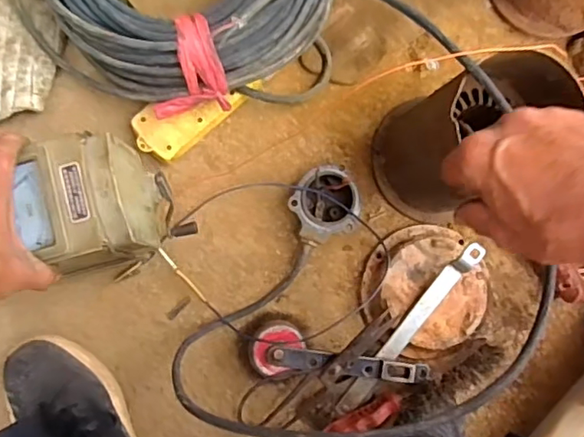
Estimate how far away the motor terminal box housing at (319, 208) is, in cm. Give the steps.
Edges: (310, 170), (338, 234)
True size ≈ 7.8 cm
Size in the image = sqrt((338 - 310)^2 + (234 - 170)^2) = 70 px
Focal length ≈ 560 px
Distance = focal length * true size / size in the image = 560 * 7.8 / 70 = 62.4 cm
